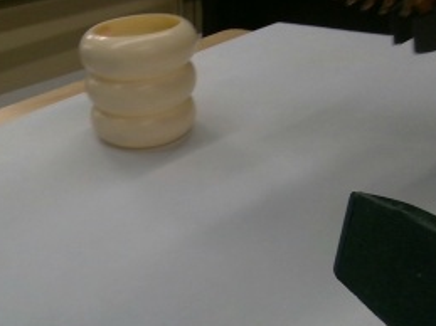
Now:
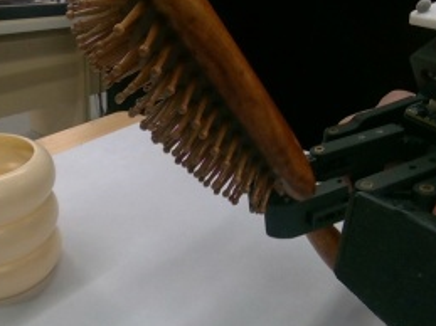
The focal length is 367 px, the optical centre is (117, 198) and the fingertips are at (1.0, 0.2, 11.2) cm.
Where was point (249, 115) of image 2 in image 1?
out of view
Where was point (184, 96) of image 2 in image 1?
out of view
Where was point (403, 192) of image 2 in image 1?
out of view
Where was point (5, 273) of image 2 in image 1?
[148, 125]
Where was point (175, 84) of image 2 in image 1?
out of view
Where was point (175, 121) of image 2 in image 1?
out of view
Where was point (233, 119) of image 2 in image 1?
out of view
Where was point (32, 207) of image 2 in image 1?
[176, 66]
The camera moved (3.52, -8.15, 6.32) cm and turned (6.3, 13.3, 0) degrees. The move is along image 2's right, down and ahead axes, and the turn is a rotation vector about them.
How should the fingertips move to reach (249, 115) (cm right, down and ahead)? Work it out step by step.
Same point in image 1: out of view, so can't triangulate
Estimated depth ≈ 13.2 cm
Right of the camera = (x − centre x) × depth ÷ focal length = (249 − 117) × 13.2 ÷ 367 = 4.7 cm
Down from the camera = (y − centre y) × depth ÷ focal length = (115 − 198) × 13.2 ÷ 367 = -3.0 cm
Offset = (right, down, depth) − fingertips = (4.7, -3.0, 13.2) − (1.0, 0.2, 11.2) = (3.7, -3.2, 2.0) cm
Is that point where the fingertips would close? no
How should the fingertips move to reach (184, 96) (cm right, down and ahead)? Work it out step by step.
Same point in image 1: out of view, so can't triangulate
Estimated depth ≈ 13.2 cm
Right of the camera = (x − centre x) × depth ÷ focal length = (184 − 117) × 13.2 ÷ 367 = 2.4 cm
Down from the camera = (y − centre y) × depth ÷ focal length = (96 − 198) × 13.2 ÷ 367 = -3.7 cm
Offset = (right, down, depth) − fingertips = (2.4, -3.7, 13.2) − (1.0, 0.2, 11.2) = (1.4, -3.9, 2.0) cm
Is that point where the fingertips would close? no
